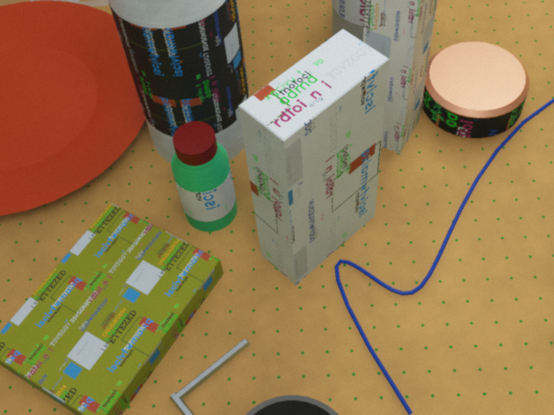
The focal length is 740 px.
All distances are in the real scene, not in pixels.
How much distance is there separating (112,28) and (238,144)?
19.1 centimetres

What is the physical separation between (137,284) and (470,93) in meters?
0.303

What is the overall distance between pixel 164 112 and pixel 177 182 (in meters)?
0.060

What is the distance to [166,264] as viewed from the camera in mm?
538

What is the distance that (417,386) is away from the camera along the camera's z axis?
0.500 meters

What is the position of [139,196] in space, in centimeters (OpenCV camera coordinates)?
(-11.2, -0.9, 60.2)

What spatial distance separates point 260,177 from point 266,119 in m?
0.060

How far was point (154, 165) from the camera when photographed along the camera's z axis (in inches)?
24.36

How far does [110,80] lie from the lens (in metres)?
0.665

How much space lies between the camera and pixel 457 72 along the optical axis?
610mm

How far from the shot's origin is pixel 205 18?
19.27 inches

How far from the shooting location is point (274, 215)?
48.9 centimetres

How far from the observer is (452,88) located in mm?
600

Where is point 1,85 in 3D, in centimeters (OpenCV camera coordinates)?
(-25.4, -11.3, 67.6)

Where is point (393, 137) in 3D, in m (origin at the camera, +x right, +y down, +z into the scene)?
(0.094, -0.057, 0.597)

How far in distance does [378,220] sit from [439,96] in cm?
11.5

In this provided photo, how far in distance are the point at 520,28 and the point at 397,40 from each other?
0.227 metres

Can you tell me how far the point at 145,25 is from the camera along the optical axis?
48.6 centimetres
